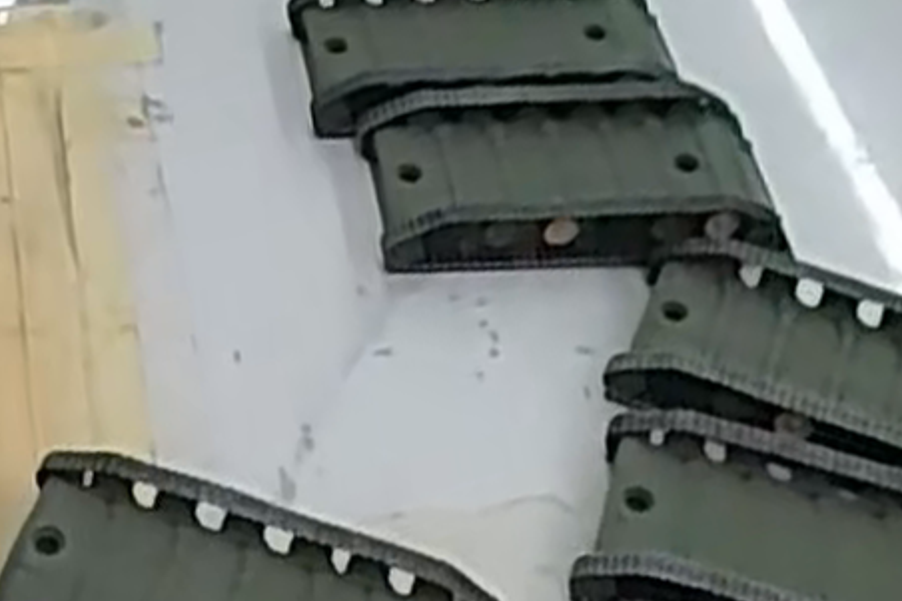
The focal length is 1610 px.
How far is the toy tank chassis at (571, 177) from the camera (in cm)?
37.9
